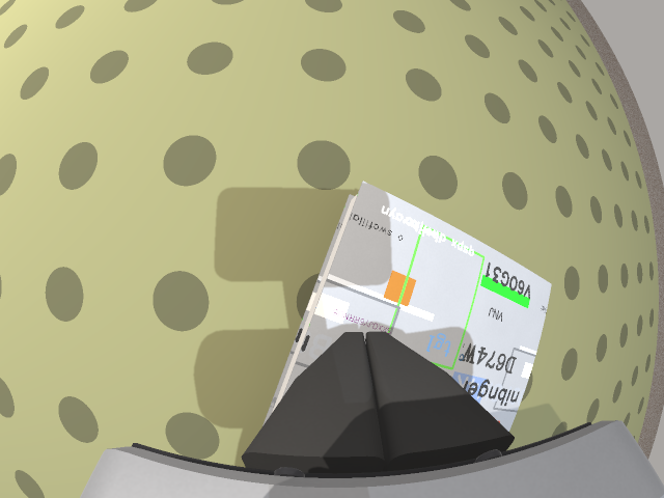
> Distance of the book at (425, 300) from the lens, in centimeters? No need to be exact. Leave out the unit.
11
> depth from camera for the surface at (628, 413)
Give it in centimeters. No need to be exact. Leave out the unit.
18
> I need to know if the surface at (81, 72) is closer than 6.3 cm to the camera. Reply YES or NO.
NO
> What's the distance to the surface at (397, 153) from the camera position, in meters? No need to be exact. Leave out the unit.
0.14
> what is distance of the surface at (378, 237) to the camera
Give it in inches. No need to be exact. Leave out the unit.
4
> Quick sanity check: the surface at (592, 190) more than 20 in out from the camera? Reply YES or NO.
NO
